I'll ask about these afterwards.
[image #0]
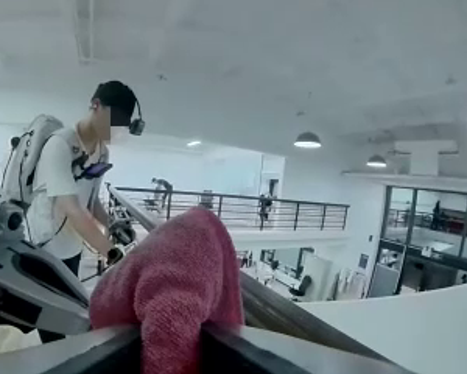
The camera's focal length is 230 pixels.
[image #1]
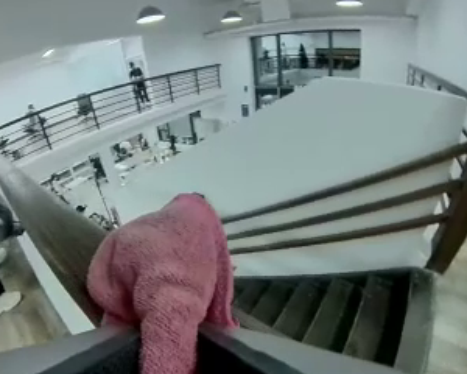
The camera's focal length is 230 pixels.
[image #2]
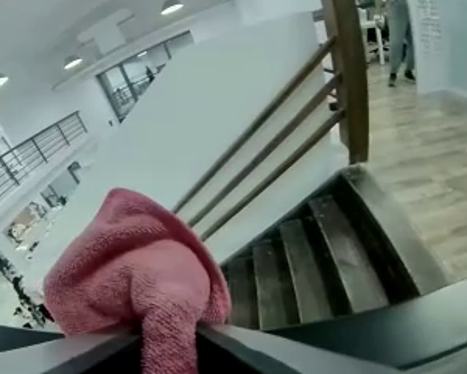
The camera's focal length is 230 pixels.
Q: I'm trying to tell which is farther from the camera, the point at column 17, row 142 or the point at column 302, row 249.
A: the point at column 17, row 142
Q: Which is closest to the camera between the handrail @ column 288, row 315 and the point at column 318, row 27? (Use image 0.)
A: the handrail @ column 288, row 315
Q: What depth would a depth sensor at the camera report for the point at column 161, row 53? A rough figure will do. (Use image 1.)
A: 619 centimetres
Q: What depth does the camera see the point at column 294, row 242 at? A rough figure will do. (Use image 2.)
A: 163 centimetres
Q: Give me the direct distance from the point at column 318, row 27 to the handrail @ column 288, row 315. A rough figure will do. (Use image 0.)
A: 414 centimetres
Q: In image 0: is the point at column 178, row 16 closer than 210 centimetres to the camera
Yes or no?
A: no
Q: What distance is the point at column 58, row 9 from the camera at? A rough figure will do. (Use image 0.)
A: 223 centimetres
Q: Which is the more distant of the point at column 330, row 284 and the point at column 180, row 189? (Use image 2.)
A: the point at column 180, row 189
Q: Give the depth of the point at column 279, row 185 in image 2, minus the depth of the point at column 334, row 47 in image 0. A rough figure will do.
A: -195 centimetres
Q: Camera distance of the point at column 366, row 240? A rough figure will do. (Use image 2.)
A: 129 centimetres
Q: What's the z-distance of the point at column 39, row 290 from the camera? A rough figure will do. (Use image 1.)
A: 125 centimetres
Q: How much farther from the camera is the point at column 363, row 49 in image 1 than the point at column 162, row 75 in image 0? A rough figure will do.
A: 162 centimetres
